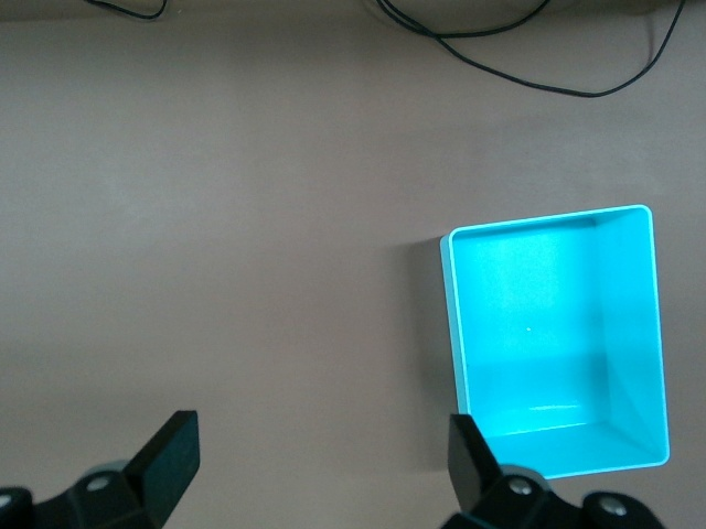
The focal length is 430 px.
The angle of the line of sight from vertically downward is 4 deg.
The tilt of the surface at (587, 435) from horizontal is 86 deg.
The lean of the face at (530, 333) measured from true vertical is 90 deg.
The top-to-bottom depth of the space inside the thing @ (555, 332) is 95 mm.
